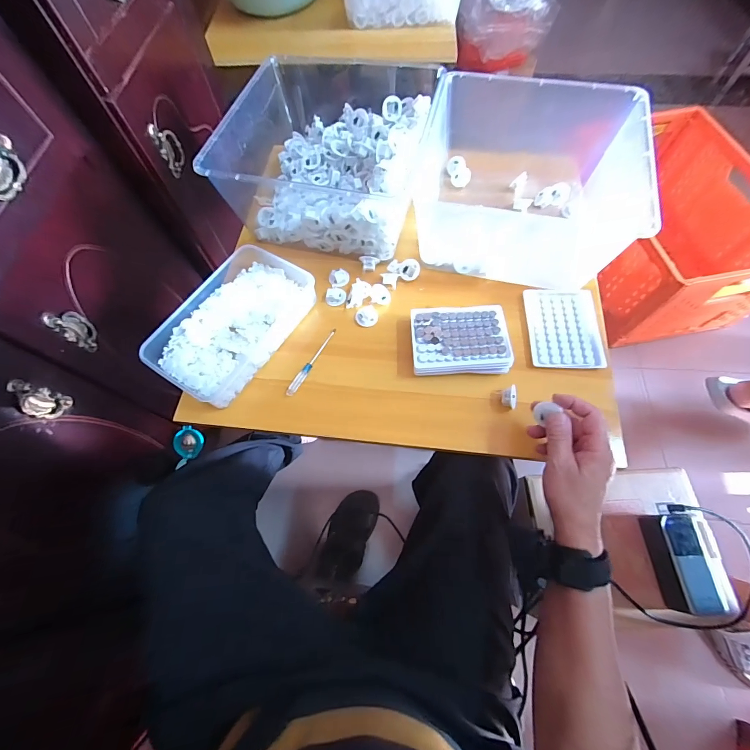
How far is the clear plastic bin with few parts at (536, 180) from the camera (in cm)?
55.8
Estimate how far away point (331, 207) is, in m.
0.50
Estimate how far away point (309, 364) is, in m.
0.52
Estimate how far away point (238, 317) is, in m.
0.52
